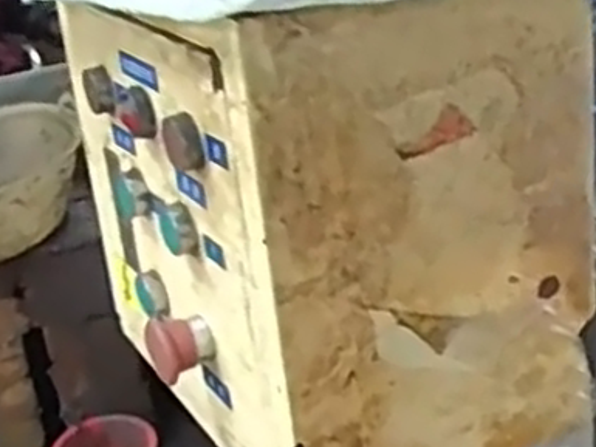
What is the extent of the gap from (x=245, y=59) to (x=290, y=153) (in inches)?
2.01

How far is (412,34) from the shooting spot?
18.80 inches

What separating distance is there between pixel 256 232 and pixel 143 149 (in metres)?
0.146

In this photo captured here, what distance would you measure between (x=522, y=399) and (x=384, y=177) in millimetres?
173

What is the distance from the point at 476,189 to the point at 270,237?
118mm

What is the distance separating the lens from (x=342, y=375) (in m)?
0.526

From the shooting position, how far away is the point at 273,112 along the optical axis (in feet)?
1.510

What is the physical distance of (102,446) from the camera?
214.0 cm

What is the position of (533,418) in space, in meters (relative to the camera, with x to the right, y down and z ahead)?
(0.133, 0.110, 0.603)

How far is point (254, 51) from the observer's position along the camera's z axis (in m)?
0.448

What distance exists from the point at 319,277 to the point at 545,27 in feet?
0.553

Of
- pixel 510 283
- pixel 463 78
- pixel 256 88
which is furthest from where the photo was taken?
pixel 510 283

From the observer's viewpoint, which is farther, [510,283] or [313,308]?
[510,283]

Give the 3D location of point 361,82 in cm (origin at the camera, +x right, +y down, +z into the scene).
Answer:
(2.9, -6.5, 47.5)

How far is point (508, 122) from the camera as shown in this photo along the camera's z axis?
0.527 meters

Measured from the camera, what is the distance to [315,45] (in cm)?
45.7

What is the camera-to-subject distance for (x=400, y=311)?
531 mm

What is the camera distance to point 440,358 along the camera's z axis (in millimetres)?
554

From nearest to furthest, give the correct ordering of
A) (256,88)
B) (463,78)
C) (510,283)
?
(256,88)
(463,78)
(510,283)

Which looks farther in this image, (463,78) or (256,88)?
(463,78)

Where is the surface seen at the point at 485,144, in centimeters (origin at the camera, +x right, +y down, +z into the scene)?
(9.4, -4.0, 52.5)
